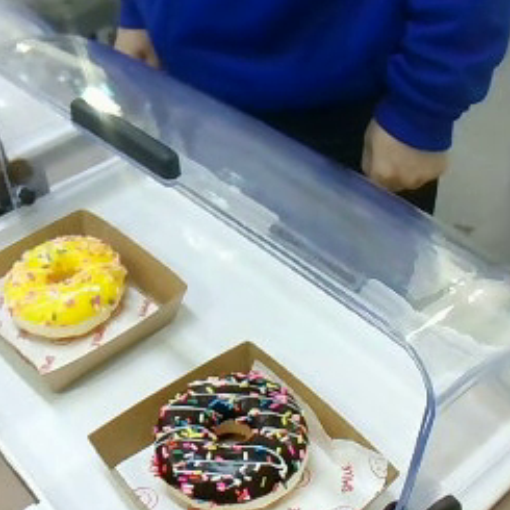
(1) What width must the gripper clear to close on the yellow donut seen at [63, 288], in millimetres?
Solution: About 90 millimetres.
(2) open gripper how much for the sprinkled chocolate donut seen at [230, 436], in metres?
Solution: My estimate is 0.089 metres.
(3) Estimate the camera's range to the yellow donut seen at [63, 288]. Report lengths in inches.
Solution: Looks like 21.7 inches.
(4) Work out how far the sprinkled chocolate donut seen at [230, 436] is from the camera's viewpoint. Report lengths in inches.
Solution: Maybe 17.4 inches.
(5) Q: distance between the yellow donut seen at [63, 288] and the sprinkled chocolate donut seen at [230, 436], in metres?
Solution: It's about 0.184 metres.
